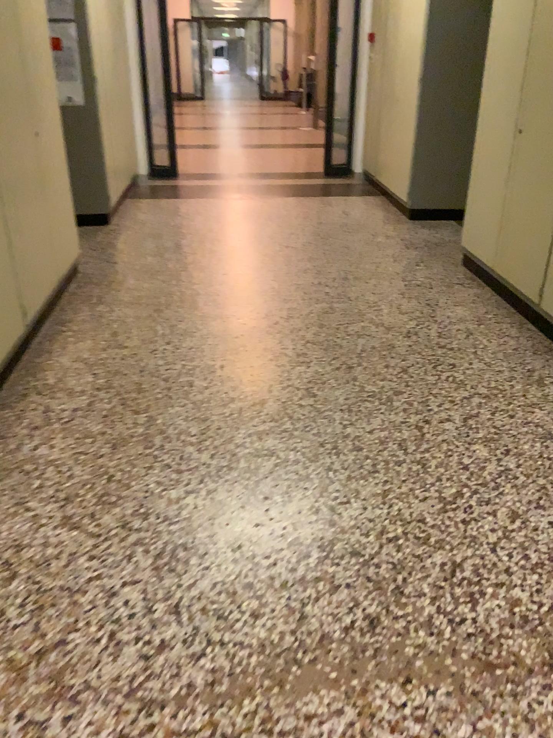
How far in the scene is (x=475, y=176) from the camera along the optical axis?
359 cm

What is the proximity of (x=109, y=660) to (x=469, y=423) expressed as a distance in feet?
5.40

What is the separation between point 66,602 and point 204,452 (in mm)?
784

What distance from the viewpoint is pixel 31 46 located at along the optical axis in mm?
3145

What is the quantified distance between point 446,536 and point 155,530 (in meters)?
0.92

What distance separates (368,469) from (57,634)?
1161mm

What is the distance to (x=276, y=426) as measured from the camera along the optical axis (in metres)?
2.50

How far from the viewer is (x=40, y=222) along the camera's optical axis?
3213 millimetres

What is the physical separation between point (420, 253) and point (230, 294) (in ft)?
5.37

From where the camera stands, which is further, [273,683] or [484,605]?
[484,605]

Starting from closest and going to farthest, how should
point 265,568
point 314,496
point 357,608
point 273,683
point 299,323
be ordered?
point 273,683 < point 357,608 < point 265,568 < point 314,496 < point 299,323

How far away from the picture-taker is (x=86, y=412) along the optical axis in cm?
260

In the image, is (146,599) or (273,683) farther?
(146,599)

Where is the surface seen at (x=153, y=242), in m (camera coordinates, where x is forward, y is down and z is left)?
(4.85, -0.94, 0.97)

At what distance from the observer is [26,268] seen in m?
2.88

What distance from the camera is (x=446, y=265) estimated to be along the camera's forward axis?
14.5 feet

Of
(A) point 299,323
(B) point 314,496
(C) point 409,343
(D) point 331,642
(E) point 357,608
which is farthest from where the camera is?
(A) point 299,323

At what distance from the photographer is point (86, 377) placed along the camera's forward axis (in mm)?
2869

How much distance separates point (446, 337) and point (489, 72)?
1.49 metres

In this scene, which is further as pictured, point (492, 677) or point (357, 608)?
point (357, 608)

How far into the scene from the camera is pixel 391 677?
1489 mm

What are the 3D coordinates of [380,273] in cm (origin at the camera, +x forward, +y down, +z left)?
(424, -60, -72)

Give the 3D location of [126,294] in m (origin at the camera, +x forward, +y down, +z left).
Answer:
(3.87, -0.42, 0.94)
